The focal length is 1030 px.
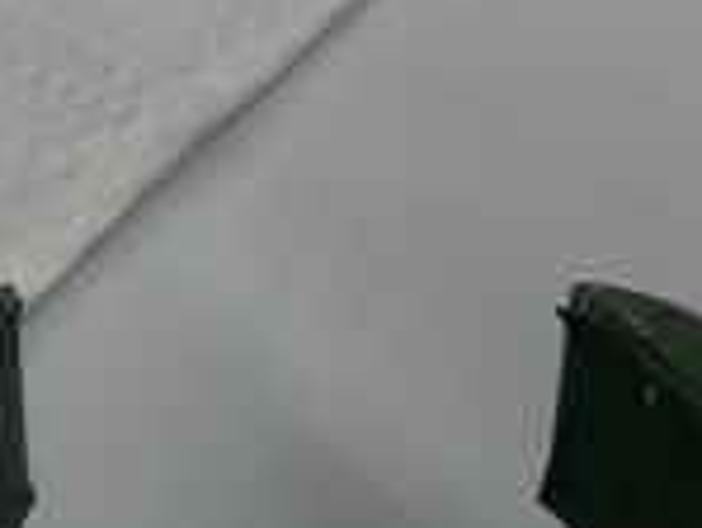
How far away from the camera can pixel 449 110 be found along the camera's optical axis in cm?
17.8

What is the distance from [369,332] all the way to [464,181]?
0.03 meters

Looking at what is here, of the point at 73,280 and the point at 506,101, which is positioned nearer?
the point at 73,280

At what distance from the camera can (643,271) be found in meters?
0.16

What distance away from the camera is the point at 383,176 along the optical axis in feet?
0.56

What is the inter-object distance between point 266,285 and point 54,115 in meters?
0.05

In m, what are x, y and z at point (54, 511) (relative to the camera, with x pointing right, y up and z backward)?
(-0.041, -0.034, -0.137)

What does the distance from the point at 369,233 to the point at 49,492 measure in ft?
0.21

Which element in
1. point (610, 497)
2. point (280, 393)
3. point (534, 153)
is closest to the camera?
point (610, 497)

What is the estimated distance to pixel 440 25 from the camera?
188 mm

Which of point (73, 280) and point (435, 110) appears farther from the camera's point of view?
point (435, 110)

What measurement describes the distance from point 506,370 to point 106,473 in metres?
0.06

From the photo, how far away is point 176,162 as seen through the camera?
169mm

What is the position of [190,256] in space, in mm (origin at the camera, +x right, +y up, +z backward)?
(-25, 1, -160)

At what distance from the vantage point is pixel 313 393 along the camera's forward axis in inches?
5.86

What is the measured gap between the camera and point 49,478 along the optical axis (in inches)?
5.49

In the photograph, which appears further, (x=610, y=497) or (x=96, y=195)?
(x=96, y=195)

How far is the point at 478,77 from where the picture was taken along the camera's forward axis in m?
0.18

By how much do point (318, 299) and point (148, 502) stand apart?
41mm

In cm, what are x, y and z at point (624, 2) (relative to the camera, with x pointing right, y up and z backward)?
(4.8, 4.6, -19.3)

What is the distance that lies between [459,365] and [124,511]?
0.173ft

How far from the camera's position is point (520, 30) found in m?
0.19

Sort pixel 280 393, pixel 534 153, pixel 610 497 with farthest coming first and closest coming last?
pixel 534 153 → pixel 280 393 → pixel 610 497
